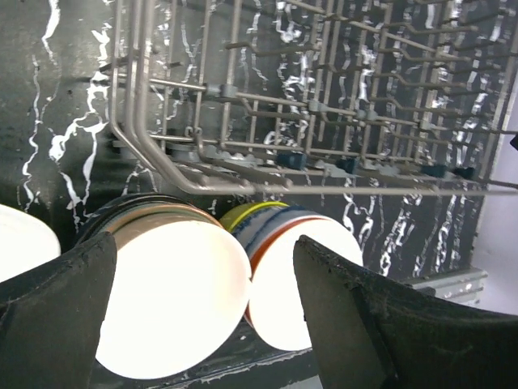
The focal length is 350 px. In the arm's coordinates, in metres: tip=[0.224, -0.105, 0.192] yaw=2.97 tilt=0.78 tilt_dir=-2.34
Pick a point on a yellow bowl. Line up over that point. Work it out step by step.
Yellow bowl: pixel (237, 214)
Where the gripper would land: (103, 171)
Offset right in the picture ~ 0.113 m
Offset up in the picture ~ -0.043 m
Picture right, in the arm's axes = (cos(yaw), sin(yaw)) = (cos(2.97), sin(2.97)) = (-0.985, 0.171)
Picture up, in the arm's axes = (-sin(yaw), cos(yaw)) = (-0.171, -0.985)
Move = offset right * picture right + offset up * picture up = 0.113 * (-0.985, 0.171) + (-0.043) * (-0.171, -0.985) = (-0.104, 0.062) m
Target = tip + move = (0.224, -0.105) + (-0.104, 0.062) = (0.120, -0.043) m
Distance to move = sqrt((-0.104)**2 + 0.062**2) = 0.121 m
Lined up before moving (within 0.02 m)? 0.121 >= 0.02, so no
